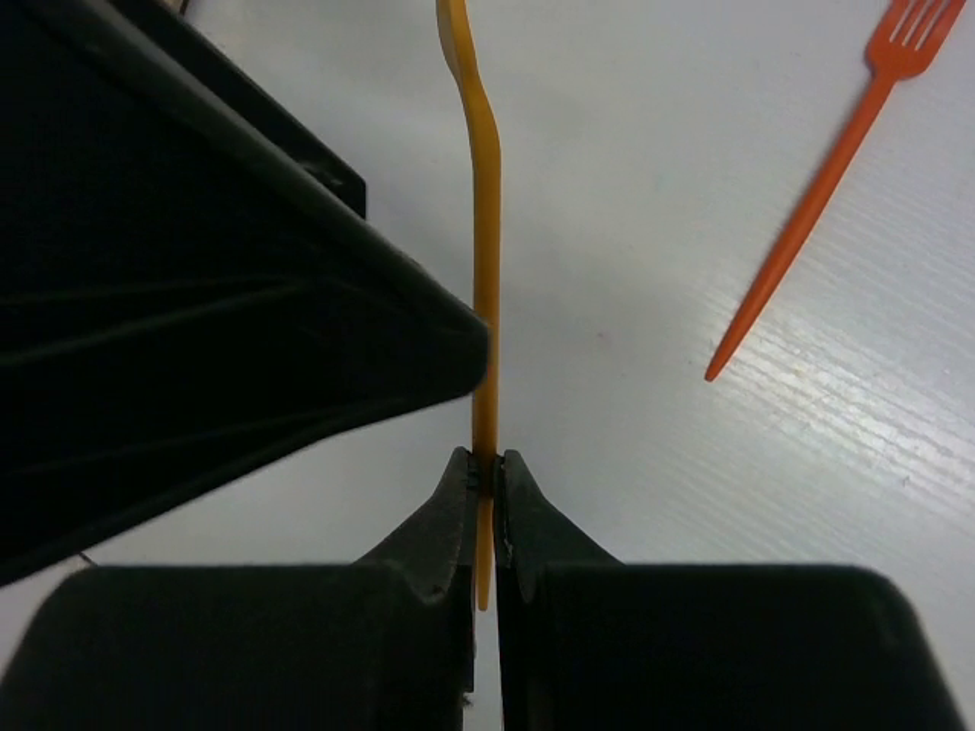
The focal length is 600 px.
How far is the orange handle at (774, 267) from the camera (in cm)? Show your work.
Real size: about 13.1 cm
Opposite edges: (707, 380), (889, 76)
Apparent size = sqrt((889 - 707)^2 + (380 - 76)^2) = 354 px
Depth = focal length * real size / apparent size = 600 * 13.1 / 354 = 22.2 cm
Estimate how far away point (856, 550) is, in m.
0.233
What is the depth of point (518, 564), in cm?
8.0
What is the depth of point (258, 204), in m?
0.067
